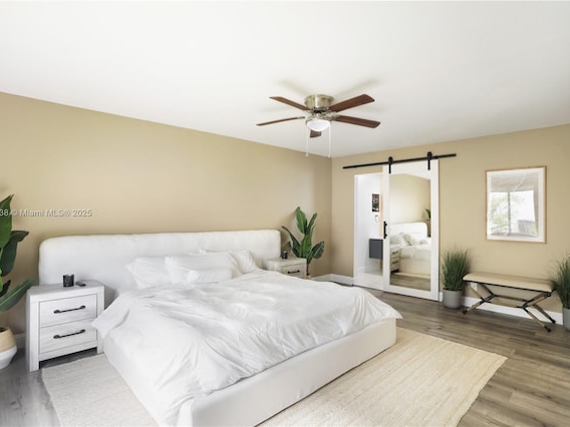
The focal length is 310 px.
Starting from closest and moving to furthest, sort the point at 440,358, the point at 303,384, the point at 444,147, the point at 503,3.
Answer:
the point at 503,3
the point at 303,384
the point at 440,358
the point at 444,147

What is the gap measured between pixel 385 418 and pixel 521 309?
339cm

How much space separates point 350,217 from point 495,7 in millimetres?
4619

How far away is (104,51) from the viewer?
232cm

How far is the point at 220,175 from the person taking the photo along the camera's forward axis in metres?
4.73

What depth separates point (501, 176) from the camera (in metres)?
4.51

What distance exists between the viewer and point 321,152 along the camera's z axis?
6014 mm

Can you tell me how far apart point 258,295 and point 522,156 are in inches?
162

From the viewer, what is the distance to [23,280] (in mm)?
3209

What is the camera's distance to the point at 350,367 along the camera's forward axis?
8.98 feet

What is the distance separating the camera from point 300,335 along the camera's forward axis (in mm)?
2372

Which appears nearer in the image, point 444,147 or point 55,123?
point 55,123

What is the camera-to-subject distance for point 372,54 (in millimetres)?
2351

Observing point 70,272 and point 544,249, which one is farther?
point 544,249

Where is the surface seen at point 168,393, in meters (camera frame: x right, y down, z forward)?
(-0.67, 1.04, 1.81)

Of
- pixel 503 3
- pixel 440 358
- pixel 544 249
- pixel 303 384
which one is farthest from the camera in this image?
pixel 544 249

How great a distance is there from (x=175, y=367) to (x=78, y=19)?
222cm

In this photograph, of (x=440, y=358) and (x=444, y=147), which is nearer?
(x=440, y=358)

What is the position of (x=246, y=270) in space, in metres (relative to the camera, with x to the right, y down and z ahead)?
(-0.51, 0.76, 4.18)

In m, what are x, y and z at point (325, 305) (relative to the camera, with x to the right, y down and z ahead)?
(0.35, 0.79, 2.72)

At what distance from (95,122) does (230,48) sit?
2218 mm

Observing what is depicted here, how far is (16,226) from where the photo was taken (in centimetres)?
316

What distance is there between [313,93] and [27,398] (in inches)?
136
